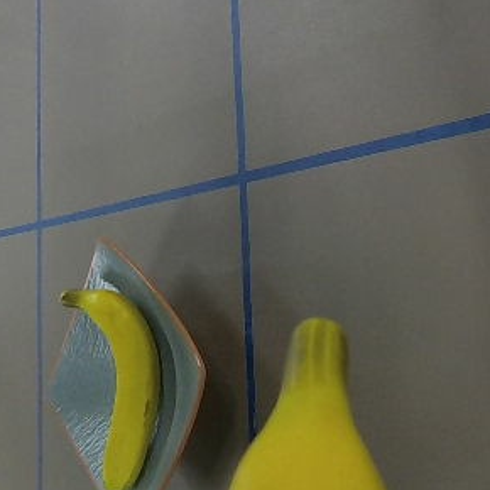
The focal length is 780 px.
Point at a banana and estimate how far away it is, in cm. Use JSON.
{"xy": [110, 310], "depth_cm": 71.9}
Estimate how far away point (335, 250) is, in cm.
61.6
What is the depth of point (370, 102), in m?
0.596
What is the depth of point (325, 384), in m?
0.154
